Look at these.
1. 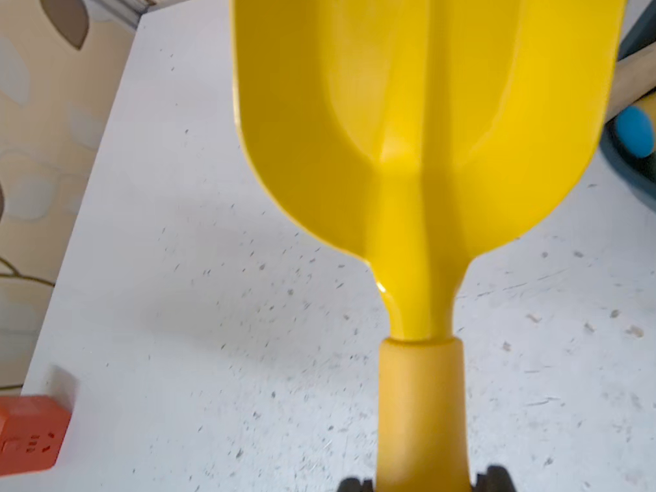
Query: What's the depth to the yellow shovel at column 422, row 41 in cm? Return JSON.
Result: {"estimate_cm": 9.2}
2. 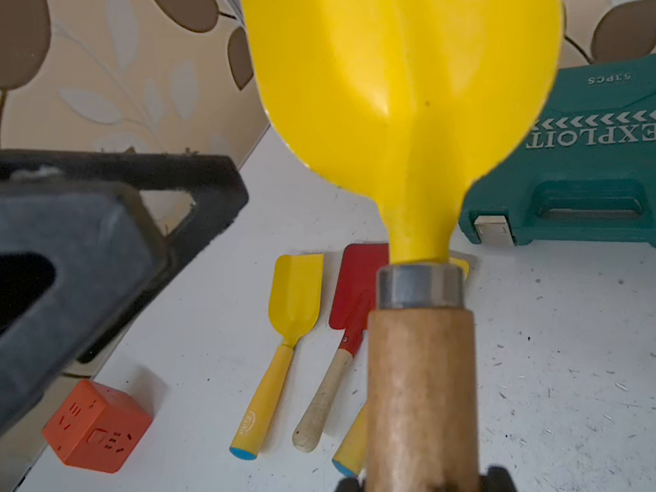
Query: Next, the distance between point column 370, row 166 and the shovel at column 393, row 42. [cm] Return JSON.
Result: {"estimate_cm": 2.5}
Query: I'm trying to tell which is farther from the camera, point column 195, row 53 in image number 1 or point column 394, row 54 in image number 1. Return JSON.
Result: {"estimate": "point column 195, row 53 in image number 1"}
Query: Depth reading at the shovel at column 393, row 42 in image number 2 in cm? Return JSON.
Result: {"estimate_cm": 9.5}
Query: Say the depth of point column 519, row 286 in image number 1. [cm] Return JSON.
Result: {"estimate_cm": 26.8}
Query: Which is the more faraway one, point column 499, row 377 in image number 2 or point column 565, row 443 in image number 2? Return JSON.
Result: {"estimate": "point column 499, row 377 in image number 2"}
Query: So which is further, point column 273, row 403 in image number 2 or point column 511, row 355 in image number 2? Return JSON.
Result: {"estimate": "point column 273, row 403 in image number 2"}
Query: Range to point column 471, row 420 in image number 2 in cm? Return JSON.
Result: {"estimate_cm": 7.8}
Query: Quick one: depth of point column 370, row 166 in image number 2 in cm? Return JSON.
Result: {"estimate_cm": 9.9}
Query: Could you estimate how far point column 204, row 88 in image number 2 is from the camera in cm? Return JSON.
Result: {"estimate_cm": 71.8}
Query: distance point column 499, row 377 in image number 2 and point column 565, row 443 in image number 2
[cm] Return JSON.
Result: {"estimate_cm": 6.9}
